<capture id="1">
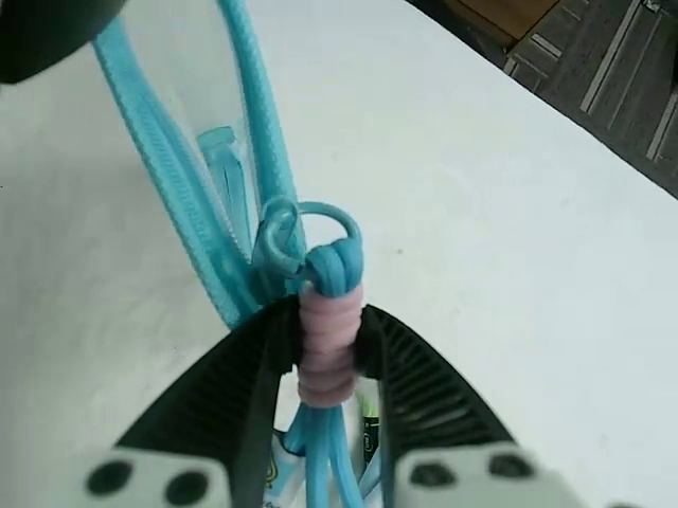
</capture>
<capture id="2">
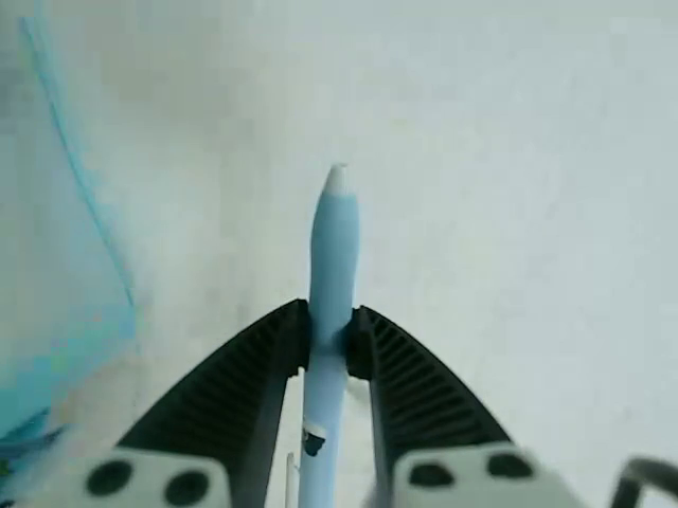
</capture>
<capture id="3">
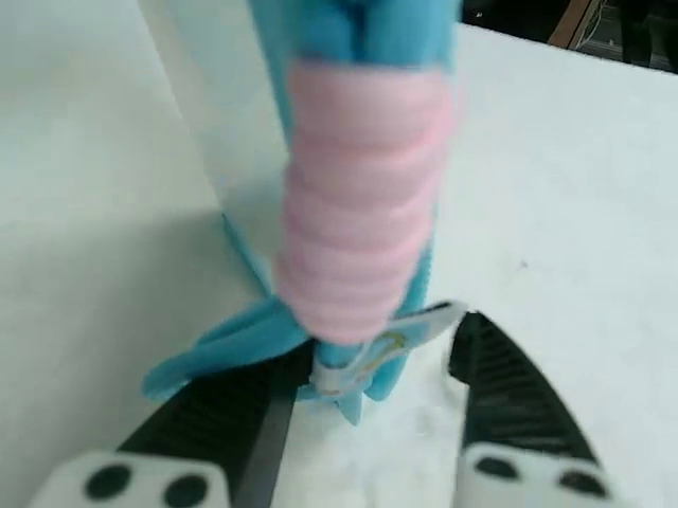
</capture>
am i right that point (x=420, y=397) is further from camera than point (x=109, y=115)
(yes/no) no
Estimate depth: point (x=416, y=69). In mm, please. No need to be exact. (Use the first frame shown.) 362 millimetres
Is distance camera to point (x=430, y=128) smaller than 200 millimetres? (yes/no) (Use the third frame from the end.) no
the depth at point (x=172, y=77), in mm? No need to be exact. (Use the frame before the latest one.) 194 millimetres
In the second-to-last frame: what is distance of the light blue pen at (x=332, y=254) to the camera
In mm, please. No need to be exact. 122 millimetres
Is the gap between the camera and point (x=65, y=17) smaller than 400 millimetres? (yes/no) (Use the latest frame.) yes
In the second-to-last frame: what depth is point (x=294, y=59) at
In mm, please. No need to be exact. 202 millimetres
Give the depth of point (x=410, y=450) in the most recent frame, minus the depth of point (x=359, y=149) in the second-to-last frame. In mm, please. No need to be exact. -29 millimetres
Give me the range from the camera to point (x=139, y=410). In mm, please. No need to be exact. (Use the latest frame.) 185 millimetres
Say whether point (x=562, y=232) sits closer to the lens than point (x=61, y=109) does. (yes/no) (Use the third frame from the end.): no
